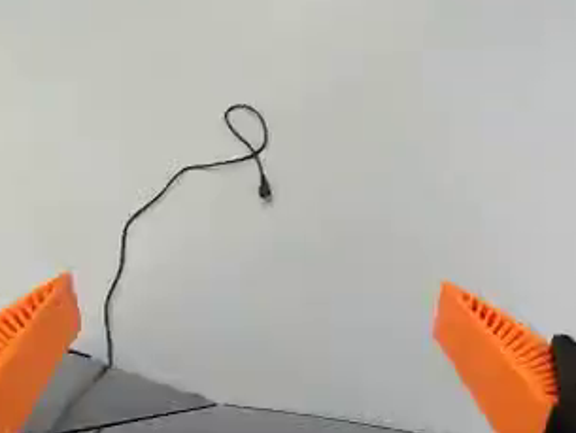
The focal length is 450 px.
Question: Can you tell how far the spot at pixel column 229, row 284 is from the camera in centimetres? Answer in a sentence.
Answer: The camera is 102.3 cm from the spot at pixel column 229, row 284.

Question: Can you tell how far the spot at pixel column 203, row 371 is from the camera in centimetres? Answer in a sentence.
Answer: The camera is 97.4 cm from the spot at pixel column 203, row 371.

Question: Can you tell how far the spot at pixel column 14, row 12 is from the camera in centimetres? Answer in a sentence.
Answer: The camera is 148.5 cm from the spot at pixel column 14, row 12.

Question: Can you tell how far the spot at pixel column 333, row 142 is from the camera in centimetres? Answer in a sentence.
Answer: The camera is 108.9 cm from the spot at pixel column 333, row 142.

Question: Can you tell how far the spot at pixel column 172, row 199 is from the camera in centimetres? Answer in a sentence.
Answer: The camera is 112.1 cm from the spot at pixel column 172, row 199.

